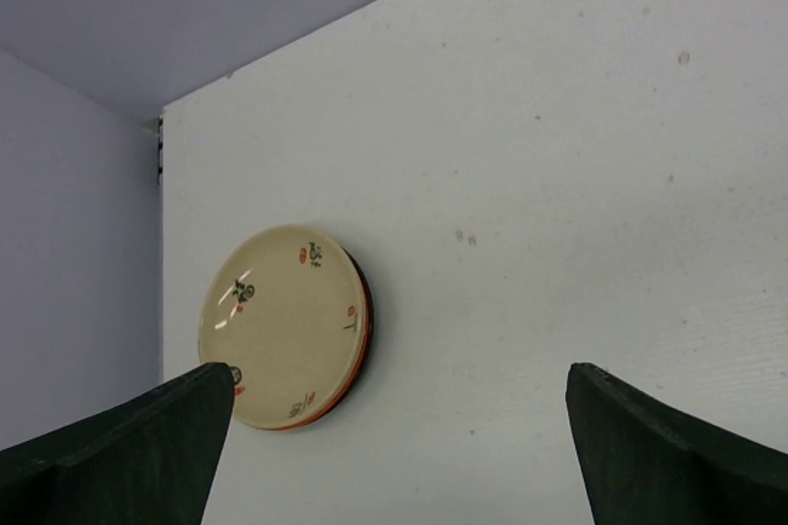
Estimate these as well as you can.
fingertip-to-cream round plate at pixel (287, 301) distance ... 301 mm.
